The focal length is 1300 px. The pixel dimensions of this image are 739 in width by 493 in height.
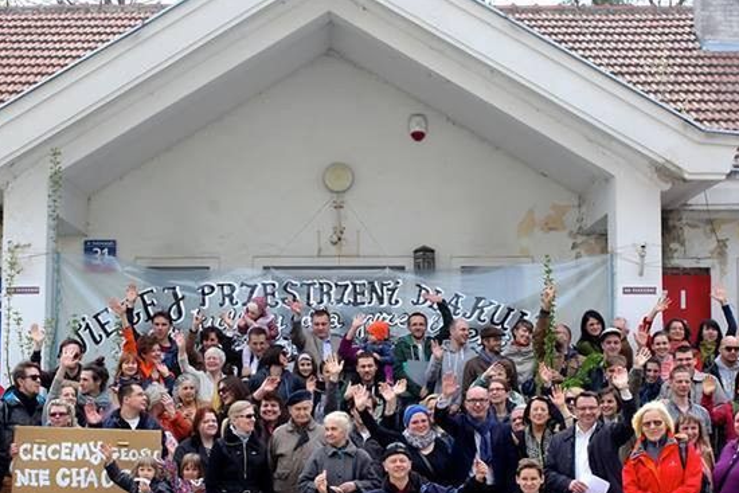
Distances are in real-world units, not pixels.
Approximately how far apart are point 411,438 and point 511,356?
2.47 m

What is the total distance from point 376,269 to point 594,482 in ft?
18.0

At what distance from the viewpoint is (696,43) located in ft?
58.9

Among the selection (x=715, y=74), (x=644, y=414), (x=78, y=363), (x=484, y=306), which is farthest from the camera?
(x=715, y=74)

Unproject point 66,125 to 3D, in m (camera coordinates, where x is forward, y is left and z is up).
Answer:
(13.26, 3.07, 1.22)

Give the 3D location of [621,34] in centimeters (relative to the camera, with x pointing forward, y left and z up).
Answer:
(1804, -345, 290)

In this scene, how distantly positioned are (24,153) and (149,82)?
4.81 ft

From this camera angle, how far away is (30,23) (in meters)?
18.3

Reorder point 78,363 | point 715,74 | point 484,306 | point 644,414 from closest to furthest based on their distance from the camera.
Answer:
point 644,414 < point 78,363 < point 484,306 < point 715,74

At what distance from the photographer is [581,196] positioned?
1525cm

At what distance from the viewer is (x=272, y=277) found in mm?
13761

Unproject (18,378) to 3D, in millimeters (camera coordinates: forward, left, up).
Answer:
(10702, 2899, -1086)

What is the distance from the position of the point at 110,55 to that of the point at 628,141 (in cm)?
528

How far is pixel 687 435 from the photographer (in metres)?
9.33

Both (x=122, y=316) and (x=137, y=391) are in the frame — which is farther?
(x=122, y=316)

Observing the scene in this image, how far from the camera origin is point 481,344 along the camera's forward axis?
492 inches

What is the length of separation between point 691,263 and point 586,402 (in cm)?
574

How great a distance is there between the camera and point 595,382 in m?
11.6

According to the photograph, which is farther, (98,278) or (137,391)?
(98,278)

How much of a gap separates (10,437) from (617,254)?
249 inches

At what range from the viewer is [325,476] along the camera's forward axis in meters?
9.84

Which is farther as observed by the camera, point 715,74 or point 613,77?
point 715,74

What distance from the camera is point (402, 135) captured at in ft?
50.0
